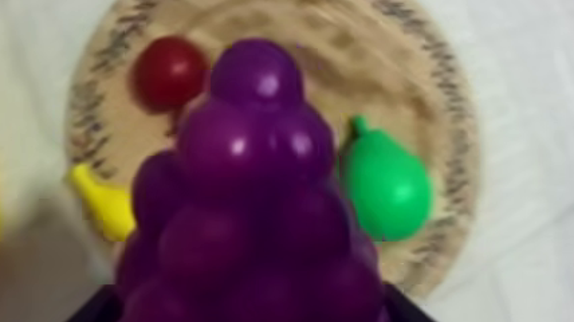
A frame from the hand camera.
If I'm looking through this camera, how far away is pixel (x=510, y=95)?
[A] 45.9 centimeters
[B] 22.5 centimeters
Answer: A
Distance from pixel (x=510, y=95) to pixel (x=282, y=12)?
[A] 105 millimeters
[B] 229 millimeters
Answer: B
